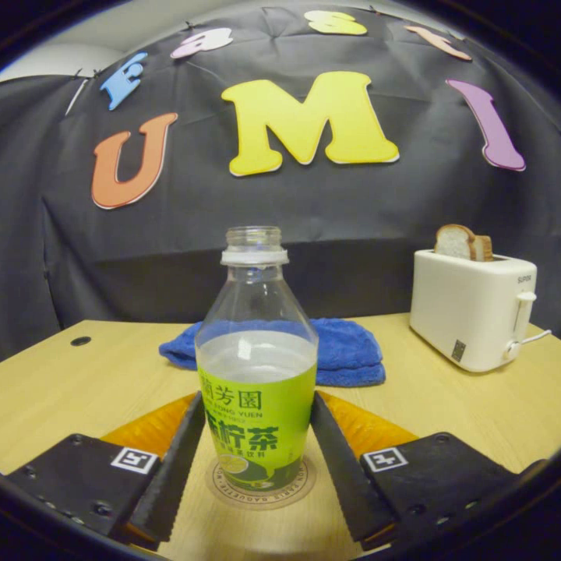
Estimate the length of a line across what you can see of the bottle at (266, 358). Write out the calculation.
Actual span ~ 5.3 cm
Edges: (196, 358), (316, 358)
Span in pixels = 316 - 196 = 120 px
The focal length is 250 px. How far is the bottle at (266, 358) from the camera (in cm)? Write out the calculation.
Depth = focal length * actual span / span in pixels = 250 * 5.3 / 120 = 11.0 cm
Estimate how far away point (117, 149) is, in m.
0.567
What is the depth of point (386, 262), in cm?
43.9
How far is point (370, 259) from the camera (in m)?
0.447
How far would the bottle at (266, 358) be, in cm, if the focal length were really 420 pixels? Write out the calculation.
Depth = focal length * actual span / span in pixels = 420 * 5.3 / 120 = 18.6 cm
